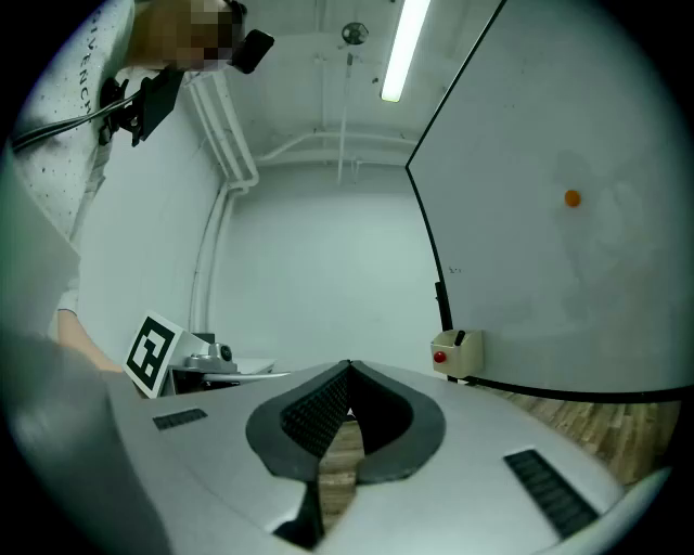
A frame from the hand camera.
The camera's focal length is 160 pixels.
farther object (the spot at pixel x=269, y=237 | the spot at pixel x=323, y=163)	the spot at pixel x=323, y=163
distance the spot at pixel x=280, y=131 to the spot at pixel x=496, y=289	290 centimeters
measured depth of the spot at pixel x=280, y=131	179 centimeters
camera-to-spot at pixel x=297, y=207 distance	214 centimeters
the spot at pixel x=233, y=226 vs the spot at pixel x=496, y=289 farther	the spot at pixel x=233, y=226
